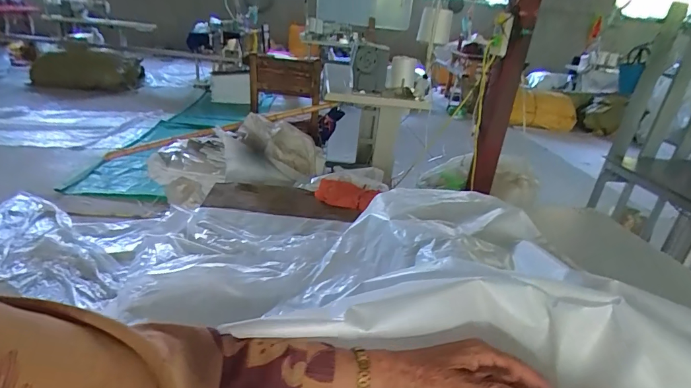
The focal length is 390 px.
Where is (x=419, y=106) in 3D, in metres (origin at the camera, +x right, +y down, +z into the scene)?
(0.383, -0.451, 2.008)

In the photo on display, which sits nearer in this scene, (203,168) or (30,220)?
(203,168)

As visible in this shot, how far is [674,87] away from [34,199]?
3450 millimetres

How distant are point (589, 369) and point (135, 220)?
2070mm

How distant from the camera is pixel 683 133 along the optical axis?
2.06 meters

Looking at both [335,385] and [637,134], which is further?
[637,134]

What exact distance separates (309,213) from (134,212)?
1.29 metres

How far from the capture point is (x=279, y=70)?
2.17 m

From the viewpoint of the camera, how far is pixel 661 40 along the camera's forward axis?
181.3cm

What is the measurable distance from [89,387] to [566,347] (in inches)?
15.93

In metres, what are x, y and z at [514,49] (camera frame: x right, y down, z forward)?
(0.811, -0.694, 1.875)

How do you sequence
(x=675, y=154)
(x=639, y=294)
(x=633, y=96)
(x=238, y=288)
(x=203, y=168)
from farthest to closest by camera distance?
(x=675, y=154)
(x=633, y=96)
(x=203, y=168)
(x=238, y=288)
(x=639, y=294)

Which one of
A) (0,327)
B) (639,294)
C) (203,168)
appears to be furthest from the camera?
(203,168)

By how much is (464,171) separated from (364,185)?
832mm

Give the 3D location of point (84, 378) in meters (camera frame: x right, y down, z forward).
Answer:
(-0.168, 0.119, 0.251)

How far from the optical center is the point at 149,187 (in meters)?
2.33

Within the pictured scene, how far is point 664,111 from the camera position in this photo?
1.96 m

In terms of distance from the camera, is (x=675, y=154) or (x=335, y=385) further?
(x=675, y=154)

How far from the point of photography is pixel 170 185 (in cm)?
174.0

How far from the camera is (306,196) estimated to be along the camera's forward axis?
1470 millimetres

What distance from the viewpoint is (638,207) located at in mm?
2218

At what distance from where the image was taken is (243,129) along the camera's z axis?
2.02m

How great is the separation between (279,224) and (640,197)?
2075 millimetres
